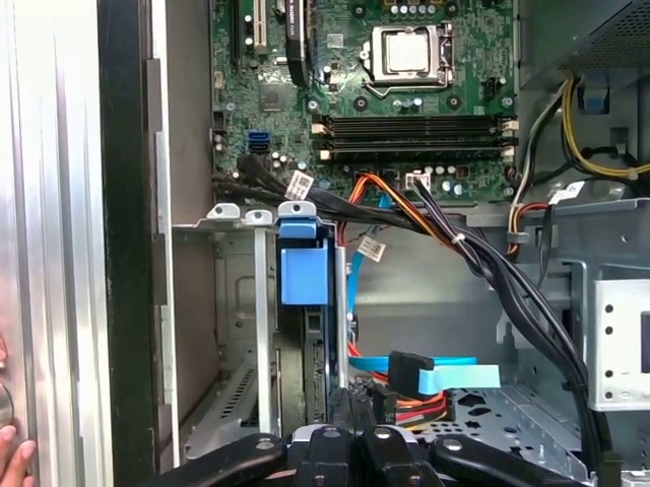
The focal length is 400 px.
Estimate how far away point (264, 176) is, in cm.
26.6
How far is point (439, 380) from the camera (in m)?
0.134
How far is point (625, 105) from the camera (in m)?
0.333
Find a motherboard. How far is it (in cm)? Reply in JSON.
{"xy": [341, 90], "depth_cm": 32.3}
